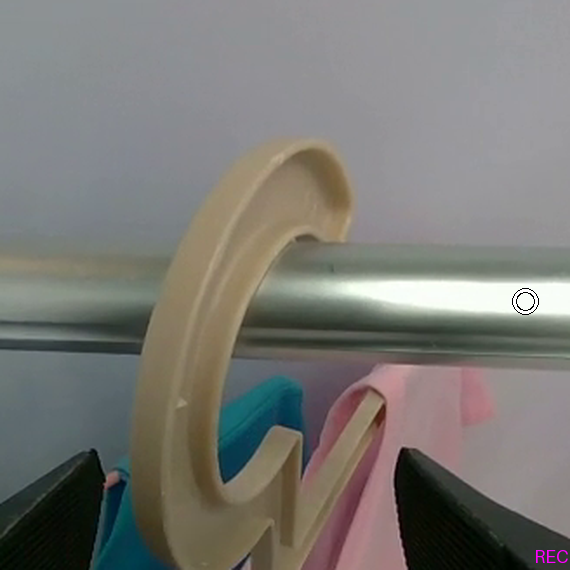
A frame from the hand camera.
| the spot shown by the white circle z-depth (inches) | 4.0 |
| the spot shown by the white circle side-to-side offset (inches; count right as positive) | 1.7 |
